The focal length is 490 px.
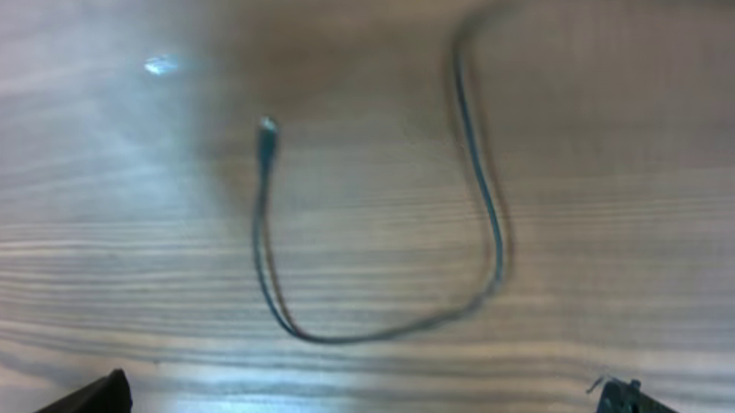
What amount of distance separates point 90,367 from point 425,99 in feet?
1.197

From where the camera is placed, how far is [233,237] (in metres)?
0.377

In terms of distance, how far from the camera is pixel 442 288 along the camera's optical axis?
1.091 feet

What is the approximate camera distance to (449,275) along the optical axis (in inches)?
13.04

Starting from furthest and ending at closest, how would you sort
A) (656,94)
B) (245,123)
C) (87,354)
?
(87,354)
(245,123)
(656,94)

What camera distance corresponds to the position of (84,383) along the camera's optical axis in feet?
1.367

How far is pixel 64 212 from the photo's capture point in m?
0.422

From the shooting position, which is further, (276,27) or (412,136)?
(276,27)

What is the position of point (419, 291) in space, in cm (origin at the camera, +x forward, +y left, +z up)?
(33.7, -3.6, -6.0)

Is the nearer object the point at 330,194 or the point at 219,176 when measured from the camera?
the point at 330,194

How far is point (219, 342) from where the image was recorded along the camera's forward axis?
14.95 inches

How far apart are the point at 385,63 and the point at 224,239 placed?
181 millimetres

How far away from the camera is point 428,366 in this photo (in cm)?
33.5

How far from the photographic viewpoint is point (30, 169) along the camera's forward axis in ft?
1.424

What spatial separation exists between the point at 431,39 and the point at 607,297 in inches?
8.10

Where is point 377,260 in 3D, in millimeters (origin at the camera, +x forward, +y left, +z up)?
(345, -7, -39)

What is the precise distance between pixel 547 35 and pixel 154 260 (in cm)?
34.1

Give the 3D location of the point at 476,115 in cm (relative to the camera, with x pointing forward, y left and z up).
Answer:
(32.7, -7.3, 6.1)

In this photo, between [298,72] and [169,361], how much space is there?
25.6cm

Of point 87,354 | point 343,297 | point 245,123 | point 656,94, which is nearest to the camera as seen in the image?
point 656,94

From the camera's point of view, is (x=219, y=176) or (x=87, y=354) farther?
(x=87, y=354)

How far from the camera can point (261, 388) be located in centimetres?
36.9

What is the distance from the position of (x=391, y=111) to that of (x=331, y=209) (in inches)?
3.24
